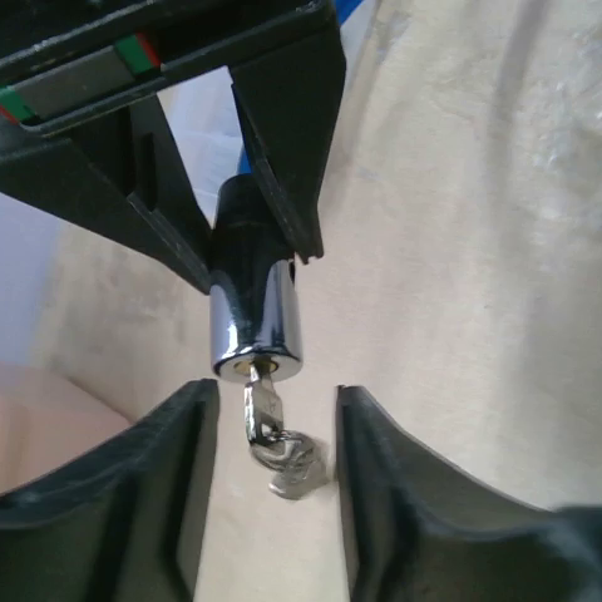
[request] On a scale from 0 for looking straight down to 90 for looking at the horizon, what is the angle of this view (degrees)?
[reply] 47
